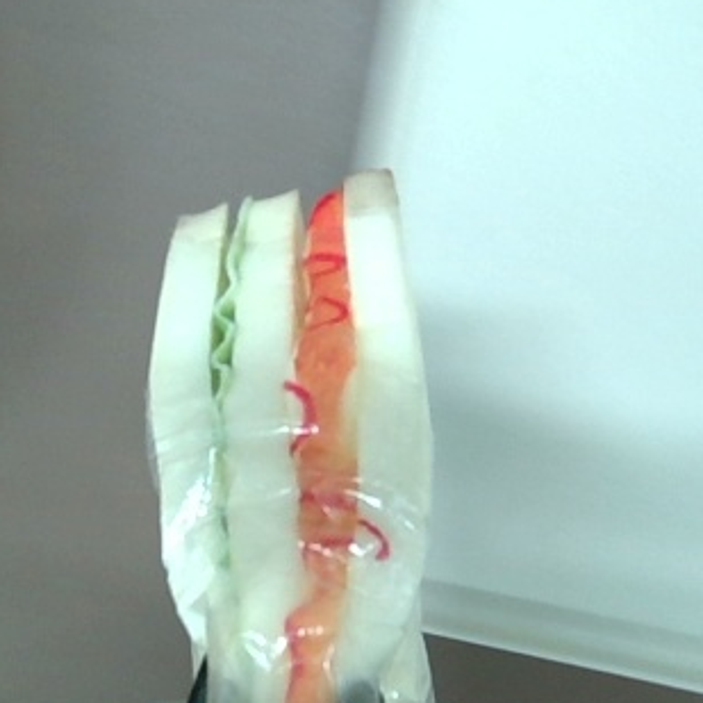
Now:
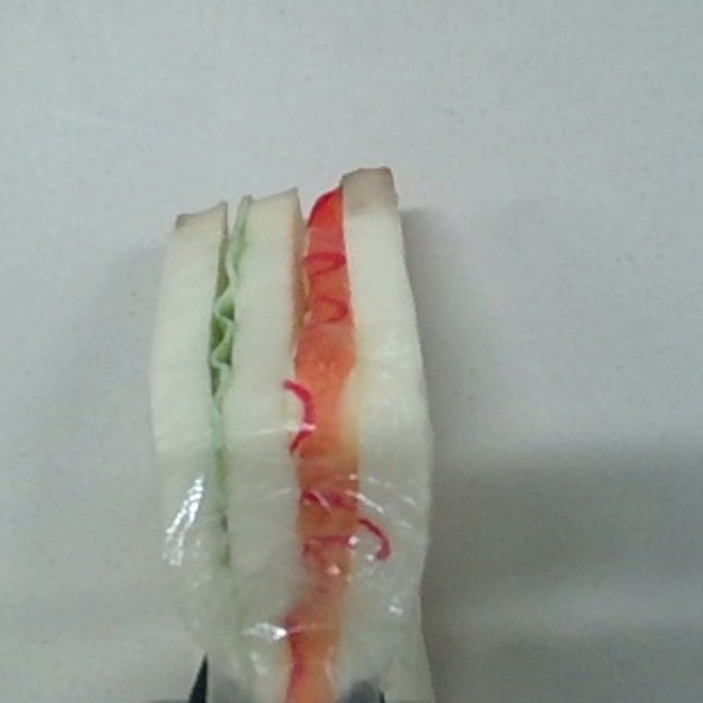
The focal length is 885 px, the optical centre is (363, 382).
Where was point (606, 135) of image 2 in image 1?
out of view
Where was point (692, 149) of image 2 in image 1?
out of view
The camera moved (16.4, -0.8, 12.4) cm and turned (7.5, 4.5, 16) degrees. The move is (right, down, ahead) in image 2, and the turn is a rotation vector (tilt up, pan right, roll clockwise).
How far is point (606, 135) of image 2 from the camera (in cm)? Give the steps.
In image 1: out of view, so can't triangulate
Depth by eye ≈ 21.4 cm
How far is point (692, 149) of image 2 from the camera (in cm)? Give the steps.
In image 1: out of view, so can't triangulate
Depth by eye ≈ 21.5 cm
